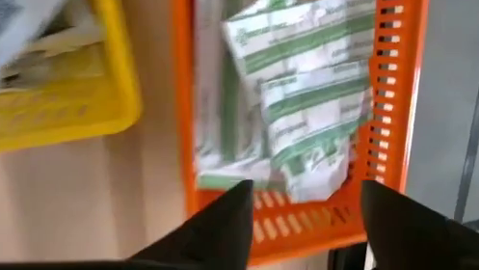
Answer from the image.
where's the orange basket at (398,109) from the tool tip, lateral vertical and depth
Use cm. 5.0 cm to the right, 1.3 cm up and 6.1 cm forward, relative to the hand.
